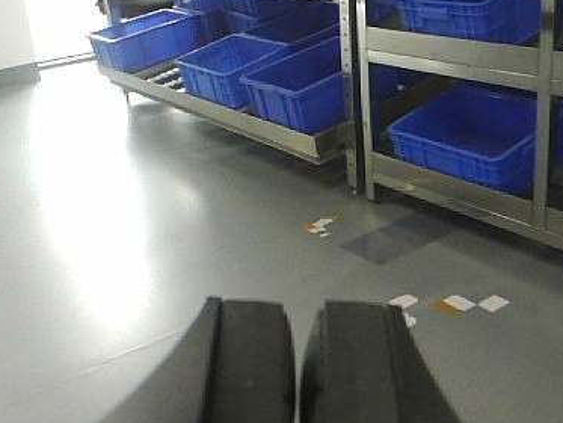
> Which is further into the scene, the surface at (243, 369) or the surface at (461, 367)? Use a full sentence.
Of the two, the surface at (243, 369) and the surface at (461, 367), the farther is the surface at (461, 367).
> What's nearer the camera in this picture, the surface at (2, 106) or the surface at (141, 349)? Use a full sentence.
Depth-wise, of the surface at (2, 106) and the surface at (141, 349), the nearer is the surface at (141, 349).
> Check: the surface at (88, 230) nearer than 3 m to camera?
yes
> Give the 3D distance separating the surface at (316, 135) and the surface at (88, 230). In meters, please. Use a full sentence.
The straight-line distance between the surface at (316, 135) and the surface at (88, 230) is 0.76 m.
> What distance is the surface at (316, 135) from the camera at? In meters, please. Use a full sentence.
The surface at (316, 135) has a depth from the camera of 2.27 m.
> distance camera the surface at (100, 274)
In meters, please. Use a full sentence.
From the look of it, the surface at (100, 274) is 2.04 m from the camera.
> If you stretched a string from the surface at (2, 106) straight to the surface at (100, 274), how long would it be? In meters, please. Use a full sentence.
The real-world distance between the surface at (2, 106) and the surface at (100, 274) is approximately 2.01 m.
